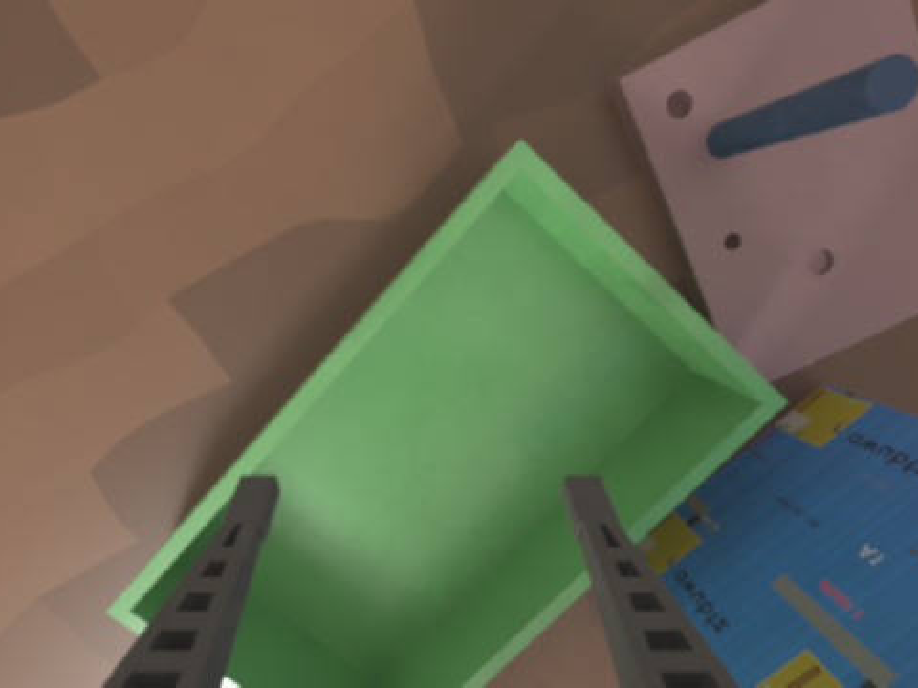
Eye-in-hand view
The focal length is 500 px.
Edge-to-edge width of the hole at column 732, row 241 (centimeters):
0.6 cm
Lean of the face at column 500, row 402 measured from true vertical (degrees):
90 degrees
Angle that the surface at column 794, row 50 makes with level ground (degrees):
0 degrees
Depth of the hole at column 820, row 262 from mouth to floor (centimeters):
0.3 cm
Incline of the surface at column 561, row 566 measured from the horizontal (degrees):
90 degrees
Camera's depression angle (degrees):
77 degrees
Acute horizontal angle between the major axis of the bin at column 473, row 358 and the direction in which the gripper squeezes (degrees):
48 degrees
